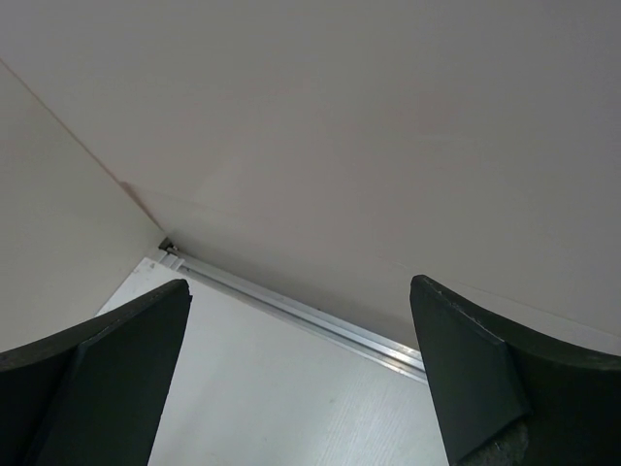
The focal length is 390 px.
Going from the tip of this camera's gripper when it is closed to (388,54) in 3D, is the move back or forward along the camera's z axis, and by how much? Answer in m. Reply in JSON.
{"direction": "forward", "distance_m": 0.054}

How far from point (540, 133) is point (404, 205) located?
0.115m

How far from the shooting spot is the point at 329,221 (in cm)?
37.3

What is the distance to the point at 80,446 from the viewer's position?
0.081 metres

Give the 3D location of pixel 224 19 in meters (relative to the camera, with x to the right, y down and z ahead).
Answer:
(-0.055, -0.136, 0.240)

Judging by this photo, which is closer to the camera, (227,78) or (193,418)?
(227,78)

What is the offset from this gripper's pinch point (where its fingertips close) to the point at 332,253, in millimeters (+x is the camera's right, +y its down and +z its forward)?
(27, 1, 275)

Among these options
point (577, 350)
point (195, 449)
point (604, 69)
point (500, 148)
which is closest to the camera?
point (577, 350)

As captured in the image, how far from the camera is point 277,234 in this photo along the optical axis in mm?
458

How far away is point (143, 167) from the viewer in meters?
0.506

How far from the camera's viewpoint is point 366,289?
0.455 meters

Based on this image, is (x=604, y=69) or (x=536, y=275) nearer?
(x=604, y=69)

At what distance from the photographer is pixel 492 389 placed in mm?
81

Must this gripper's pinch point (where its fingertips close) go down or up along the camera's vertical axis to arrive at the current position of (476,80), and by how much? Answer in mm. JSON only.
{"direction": "up", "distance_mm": 97}

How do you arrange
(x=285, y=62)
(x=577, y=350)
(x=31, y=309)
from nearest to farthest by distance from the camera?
1. (x=577, y=350)
2. (x=285, y=62)
3. (x=31, y=309)

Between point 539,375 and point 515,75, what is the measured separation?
16.2cm

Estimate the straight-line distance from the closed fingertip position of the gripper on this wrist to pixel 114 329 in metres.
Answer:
0.070

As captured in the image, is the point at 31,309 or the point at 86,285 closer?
the point at 31,309

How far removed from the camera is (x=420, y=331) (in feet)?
0.441

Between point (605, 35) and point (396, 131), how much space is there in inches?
4.43

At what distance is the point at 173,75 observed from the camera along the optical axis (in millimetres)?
312

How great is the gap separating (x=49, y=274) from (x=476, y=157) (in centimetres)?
59.2

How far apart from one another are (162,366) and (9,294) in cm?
53.7

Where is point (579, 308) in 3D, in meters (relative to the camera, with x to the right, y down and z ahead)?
(0.203, 0.055, 0.288)

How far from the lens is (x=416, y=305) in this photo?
139mm

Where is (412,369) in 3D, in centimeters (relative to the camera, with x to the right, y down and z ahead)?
(12.2, 16.2, 46.3)

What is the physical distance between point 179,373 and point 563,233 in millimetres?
492
